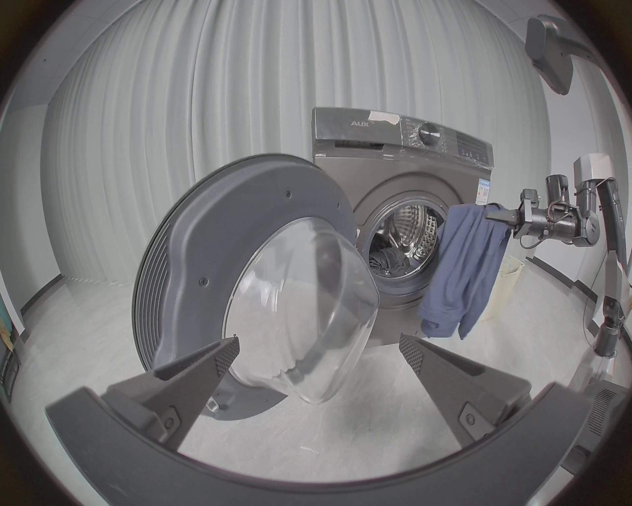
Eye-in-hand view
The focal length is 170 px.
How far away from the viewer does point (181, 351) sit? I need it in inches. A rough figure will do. 4 inches
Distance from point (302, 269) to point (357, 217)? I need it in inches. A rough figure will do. 12 inches
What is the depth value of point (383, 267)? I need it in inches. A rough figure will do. 27 inches
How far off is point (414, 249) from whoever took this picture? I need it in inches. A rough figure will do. 31 inches
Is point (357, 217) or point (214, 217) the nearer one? Point (214, 217)
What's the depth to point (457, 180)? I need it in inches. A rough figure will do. 15 inches
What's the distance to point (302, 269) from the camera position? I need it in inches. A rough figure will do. 8 inches
